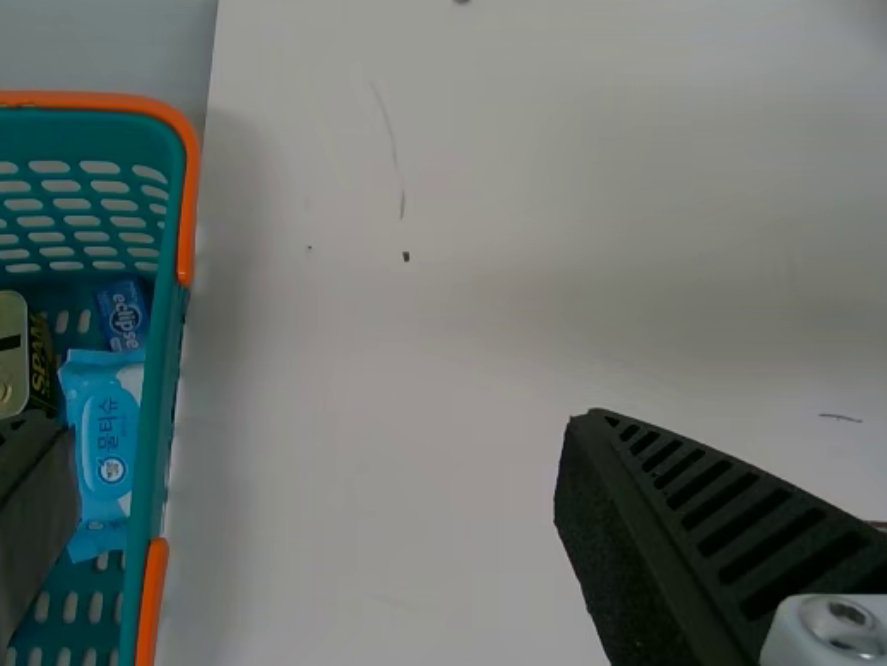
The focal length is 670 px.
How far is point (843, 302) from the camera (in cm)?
38.7
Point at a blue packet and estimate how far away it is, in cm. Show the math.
Pixel: (101, 382)
Opposite edges: (101, 351), (101, 552)
Apparent size = 552 - 351 = 201 px
Real size ≈ 14.1 cm
Depth = focal length · real size / apparent size = 670 · 14.1 / 201 = 47.0 cm
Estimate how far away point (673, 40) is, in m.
0.450
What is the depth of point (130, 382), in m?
0.463
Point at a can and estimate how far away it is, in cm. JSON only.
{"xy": [4, 355], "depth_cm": 47.4}
